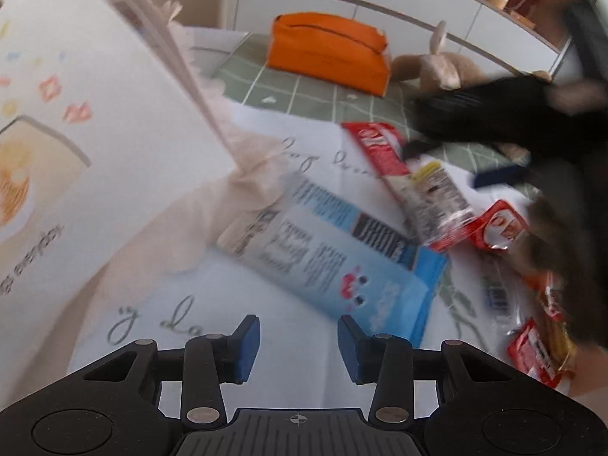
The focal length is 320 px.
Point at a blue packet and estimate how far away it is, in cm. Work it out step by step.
Position in the image: (313, 243)
Opposite edges: (258, 212), (428, 310)
Size in the image = √((428 - 258)² + (310 - 212)²) = 196 px
Physical size ≈ 13.4 cm
Distance = focal length · physical size / size in the image = 320 · 13.4 / 196 = 21.9 cm
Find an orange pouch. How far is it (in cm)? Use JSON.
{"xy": [344, 51], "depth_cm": 32.8}
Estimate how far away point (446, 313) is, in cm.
21.5
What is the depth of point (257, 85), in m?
0.332
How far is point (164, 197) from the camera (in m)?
0.184
